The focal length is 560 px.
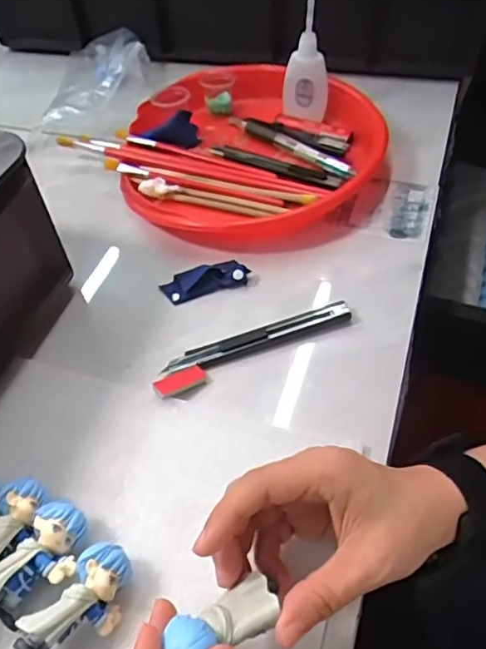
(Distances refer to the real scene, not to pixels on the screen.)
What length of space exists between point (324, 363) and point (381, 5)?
402 mm

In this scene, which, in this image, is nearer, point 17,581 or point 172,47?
point 17,581

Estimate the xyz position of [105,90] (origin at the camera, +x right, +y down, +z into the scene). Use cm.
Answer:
(-13.7, -23.3, 57.4)

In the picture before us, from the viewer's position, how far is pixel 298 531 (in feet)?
0.98

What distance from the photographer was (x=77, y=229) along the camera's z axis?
50.2cm

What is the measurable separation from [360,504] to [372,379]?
5.37 inches

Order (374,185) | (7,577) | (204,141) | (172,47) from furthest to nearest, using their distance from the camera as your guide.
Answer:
(172,47)
(204,141)
(374,185)
(7,577)

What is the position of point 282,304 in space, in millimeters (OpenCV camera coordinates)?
(31, -15, 436)

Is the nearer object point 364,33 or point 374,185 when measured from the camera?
point 374,185

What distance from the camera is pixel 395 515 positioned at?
261 millimetres

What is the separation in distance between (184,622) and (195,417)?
14.5 centimetres

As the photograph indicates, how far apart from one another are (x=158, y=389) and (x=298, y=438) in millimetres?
98

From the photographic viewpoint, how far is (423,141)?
56.4cm

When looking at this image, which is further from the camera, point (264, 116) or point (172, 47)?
point (172, 47)

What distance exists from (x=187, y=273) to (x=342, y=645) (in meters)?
0.28

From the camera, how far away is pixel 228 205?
0.50 m

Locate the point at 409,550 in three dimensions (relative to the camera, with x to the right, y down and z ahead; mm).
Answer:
(78, 105, 259)

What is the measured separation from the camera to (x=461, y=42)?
0.67 m

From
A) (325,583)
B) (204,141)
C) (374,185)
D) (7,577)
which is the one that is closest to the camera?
(325,583)

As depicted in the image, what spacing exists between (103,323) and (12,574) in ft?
0.63

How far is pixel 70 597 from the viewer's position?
273 mm

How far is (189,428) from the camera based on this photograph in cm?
36.1

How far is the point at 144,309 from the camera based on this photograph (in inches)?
17.26
